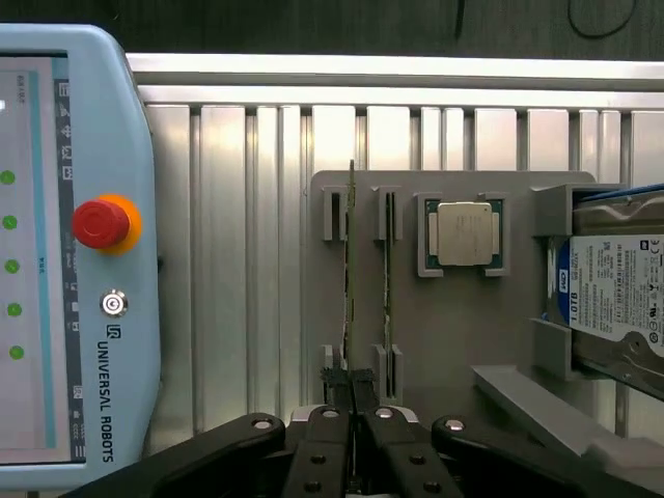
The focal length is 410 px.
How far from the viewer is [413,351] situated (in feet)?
0.961

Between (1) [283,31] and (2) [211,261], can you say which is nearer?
(2) [211,261]

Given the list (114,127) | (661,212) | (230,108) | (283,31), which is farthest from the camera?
(283,31)

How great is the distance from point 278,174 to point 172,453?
9.23 inches

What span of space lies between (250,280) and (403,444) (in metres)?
0.222

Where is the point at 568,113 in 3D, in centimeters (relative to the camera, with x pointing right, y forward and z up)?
(17.7, 30.3, 10.5)

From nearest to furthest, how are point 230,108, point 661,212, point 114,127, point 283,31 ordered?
point 661,212
point 114,127
point 230,108
point 283,31

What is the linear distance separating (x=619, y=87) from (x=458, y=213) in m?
0.168

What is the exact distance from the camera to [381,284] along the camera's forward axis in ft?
0.954

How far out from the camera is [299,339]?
29.8cm

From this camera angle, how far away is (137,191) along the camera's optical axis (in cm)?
25.3

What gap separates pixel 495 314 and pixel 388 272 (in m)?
0.086

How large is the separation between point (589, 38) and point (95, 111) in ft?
4.589

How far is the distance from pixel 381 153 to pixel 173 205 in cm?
15.4

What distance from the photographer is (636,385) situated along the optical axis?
210 millimetres

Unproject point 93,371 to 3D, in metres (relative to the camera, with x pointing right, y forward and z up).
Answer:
(-0.151, 0.258, -0.075)

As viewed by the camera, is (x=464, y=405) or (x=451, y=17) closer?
(x=464, y=405)

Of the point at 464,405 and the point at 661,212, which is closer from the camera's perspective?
the point at 661,212

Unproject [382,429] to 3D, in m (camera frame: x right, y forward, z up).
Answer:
(0.013, 0.100, -0.043)

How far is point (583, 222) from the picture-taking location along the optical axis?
0.822 ft

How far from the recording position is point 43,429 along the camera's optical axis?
0.264m

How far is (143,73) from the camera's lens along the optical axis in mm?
290

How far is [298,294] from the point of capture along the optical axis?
11.72 inches
